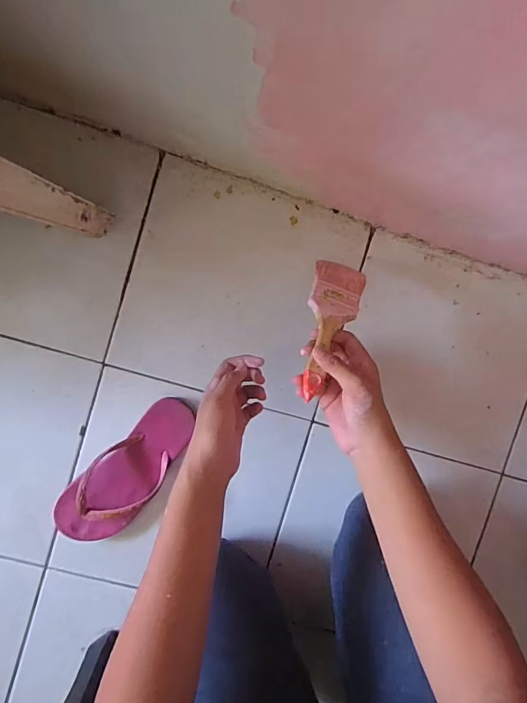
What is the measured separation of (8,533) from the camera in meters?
0.638

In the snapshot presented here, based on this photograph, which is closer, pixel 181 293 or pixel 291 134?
pixel 291 134

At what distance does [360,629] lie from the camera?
1.580 ft

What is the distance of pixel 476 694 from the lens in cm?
34.2

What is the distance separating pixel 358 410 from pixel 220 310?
253 millimetres

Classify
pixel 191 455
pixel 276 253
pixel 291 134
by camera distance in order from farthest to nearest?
pixel 276 253 > pixel 191 455 > pixel 291 134

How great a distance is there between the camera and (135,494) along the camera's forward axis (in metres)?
0.609

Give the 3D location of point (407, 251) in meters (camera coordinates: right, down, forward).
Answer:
(0.203, -0.142, 0.553)

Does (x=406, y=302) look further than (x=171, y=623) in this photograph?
Yes

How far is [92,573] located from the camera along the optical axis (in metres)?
0.645

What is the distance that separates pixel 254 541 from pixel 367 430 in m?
0.310

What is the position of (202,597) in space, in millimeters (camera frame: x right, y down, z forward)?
(-54, 223, 403)

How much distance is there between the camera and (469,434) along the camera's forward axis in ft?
1.964

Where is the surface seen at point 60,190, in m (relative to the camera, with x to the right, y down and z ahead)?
(-0.187, -0.151, 0.380)

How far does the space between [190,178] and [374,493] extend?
1.454ft

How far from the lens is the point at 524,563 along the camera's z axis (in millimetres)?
809

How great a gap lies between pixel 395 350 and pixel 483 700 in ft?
1.217

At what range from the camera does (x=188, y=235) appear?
0.555 m

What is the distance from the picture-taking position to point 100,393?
0.588 meters

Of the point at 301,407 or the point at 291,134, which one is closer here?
the point at 291,134

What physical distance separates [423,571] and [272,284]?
0.366 m

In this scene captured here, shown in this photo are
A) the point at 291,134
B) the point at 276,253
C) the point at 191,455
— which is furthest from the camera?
the point at 276,253

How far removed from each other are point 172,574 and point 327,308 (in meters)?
0.304
